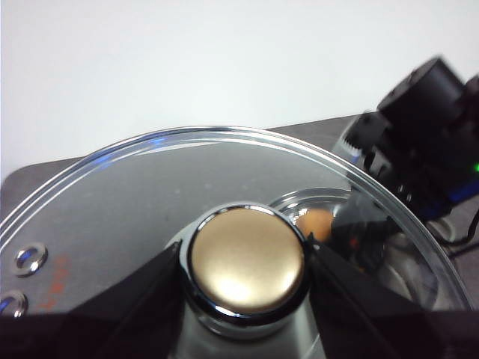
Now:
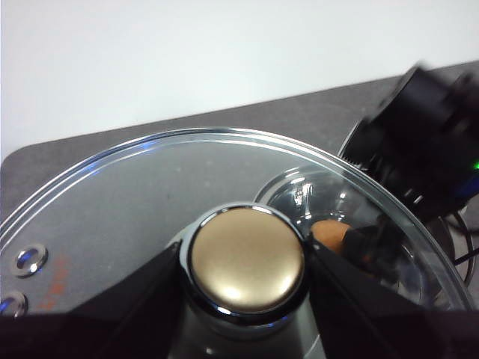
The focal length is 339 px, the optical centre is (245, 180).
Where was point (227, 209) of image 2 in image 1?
moved
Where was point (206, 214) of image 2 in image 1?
moved
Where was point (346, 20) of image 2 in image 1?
[339, 57]
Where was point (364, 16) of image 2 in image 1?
[356, 53]
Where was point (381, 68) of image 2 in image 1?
[372, 102]
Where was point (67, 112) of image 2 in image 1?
[70, 134]
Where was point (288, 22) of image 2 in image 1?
[285, 57]
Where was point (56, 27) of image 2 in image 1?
[65, 53]
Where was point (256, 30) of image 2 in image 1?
[255, 63]
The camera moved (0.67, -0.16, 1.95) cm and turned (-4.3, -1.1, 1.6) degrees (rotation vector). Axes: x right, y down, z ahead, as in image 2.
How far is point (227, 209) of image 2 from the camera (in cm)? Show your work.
Same point in image 1: it moved, so can't triangulate
Depth by eye ≈ 12.2 cm
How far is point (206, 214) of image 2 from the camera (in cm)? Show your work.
Same point in image 1: it moved, so can't triangulate
Depth by eye ≈ 12.1 cm
